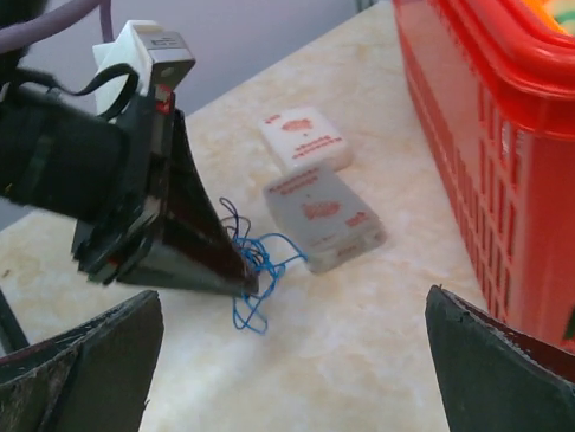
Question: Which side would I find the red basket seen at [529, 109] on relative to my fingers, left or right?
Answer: right

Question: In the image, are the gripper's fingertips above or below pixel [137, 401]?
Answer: In the image, the gripper's fingertips are above pixel [137, 401].

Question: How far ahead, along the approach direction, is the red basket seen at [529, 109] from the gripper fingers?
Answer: Around 2.5cm to go.

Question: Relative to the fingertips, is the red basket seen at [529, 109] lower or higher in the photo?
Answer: The red basket seen at [529, 109] is higher in the photo.

